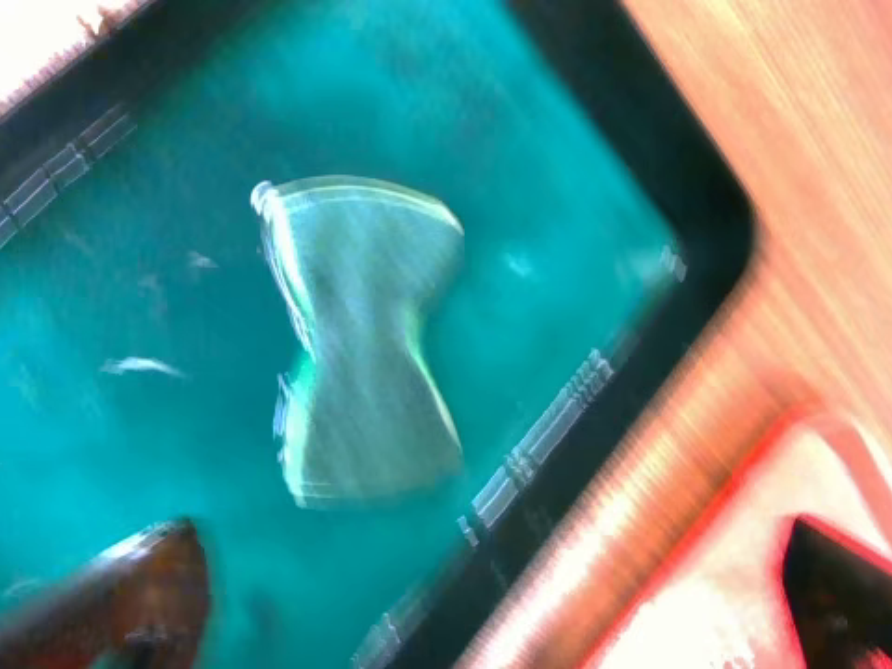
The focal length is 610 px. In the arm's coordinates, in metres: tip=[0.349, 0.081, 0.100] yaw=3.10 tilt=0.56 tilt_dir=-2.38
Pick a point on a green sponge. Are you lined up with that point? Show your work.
Green sponge: at (359, 235)
Going straight down, the gripper lands at: (367, 430)
Gap right in the image: about -0.003 m
Gap up in the image: about 0.057 m
Image right, in the arm's axes = (cos(yaw), sin(yaw)) = (cos(3.10), sin(3.10)) = (-0.999, 0.042)
Image up, in the arm's axes = (-sin(yaw), cos(yaw)) = (-0.042, -0.999)
Move = gap right * image right + gap up * image up = -0.003 * (-0.999, 0.042) + 0.057 * (-0.042, -0.999) = (0.001, -0.057) m
New position = tip + move = (0.349, 0.081) + (0.001, -0.057) = (0.350, 0.024) m
Length of the move = sqrt(0.001^2 + (-0.057)^2) = 0.057 m
Lined up (within 0.02 m)? 0.057 >= 0.02, so no
